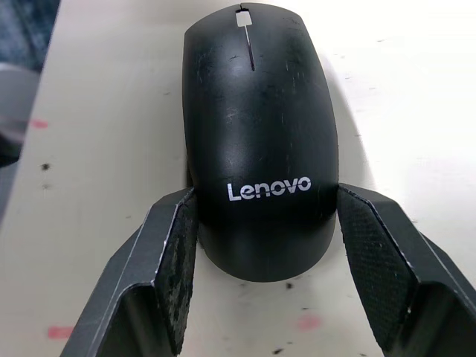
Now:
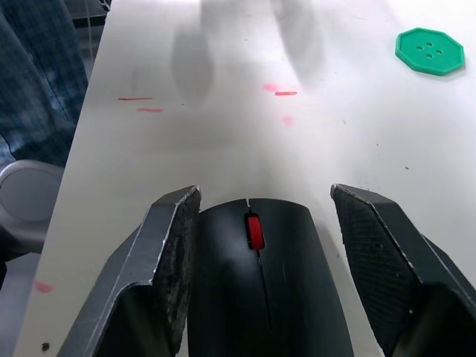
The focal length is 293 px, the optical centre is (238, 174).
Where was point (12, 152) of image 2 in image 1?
out of view
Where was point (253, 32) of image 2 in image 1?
out of view
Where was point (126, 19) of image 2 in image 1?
out of view
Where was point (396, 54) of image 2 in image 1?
out of view
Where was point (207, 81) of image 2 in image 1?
out of view
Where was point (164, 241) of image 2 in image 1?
on the gripper
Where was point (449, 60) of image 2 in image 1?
out of view
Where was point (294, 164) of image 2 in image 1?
hidden
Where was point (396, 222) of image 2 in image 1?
on the gripper
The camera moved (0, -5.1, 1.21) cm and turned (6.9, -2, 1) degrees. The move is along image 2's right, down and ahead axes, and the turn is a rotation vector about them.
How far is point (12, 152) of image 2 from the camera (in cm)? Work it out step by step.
Same point in image 1: out of view, so can't triangulate
Depth ~ 62.6 cm
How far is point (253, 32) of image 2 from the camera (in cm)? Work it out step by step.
Same point in image 1: out of view, so can't triangulate
Depth ~ 23.5 cm
